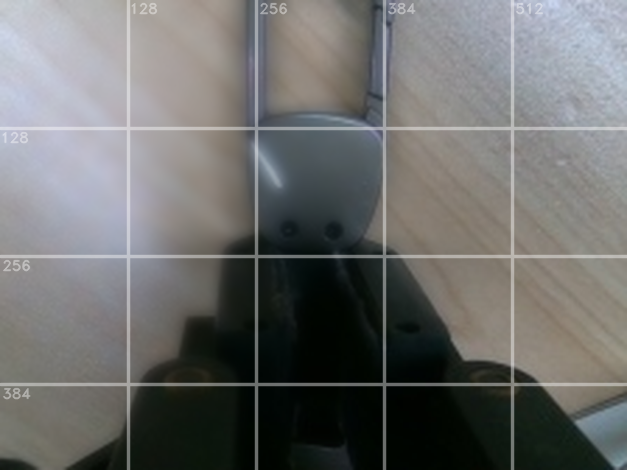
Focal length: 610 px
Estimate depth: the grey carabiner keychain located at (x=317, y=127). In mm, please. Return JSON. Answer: {"answer_mm": 84}
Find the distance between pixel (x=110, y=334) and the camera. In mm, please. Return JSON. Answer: {"answer_mm": 107}
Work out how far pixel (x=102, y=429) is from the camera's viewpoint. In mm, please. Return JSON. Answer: {"answer_mm": 112}
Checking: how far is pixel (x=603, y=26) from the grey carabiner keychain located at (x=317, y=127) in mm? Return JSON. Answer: {"answer_mm": 52}
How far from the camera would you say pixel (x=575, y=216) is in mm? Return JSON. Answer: {"answer_mm": 111}
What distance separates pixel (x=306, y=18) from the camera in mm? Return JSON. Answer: {"answer_mm": 96}
